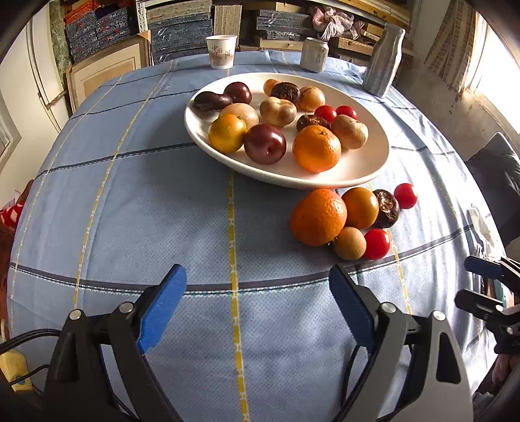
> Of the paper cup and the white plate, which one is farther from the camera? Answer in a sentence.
The paper cup is the more distant one.
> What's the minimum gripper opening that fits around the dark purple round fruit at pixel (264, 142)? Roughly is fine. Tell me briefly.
roughly 4cm
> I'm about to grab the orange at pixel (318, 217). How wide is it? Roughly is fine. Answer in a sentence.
I'd put it at 4cm.
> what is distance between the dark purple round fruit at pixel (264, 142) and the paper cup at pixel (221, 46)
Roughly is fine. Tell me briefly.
About 35cm, straight-line.
